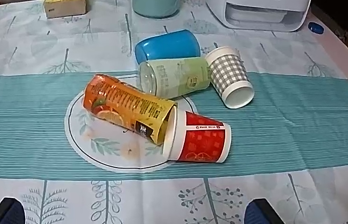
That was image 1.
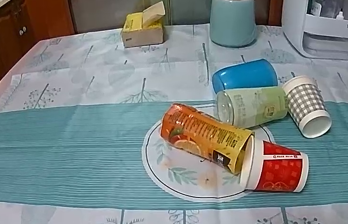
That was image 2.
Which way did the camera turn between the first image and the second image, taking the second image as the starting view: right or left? Right.
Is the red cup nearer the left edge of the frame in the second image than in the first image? No.
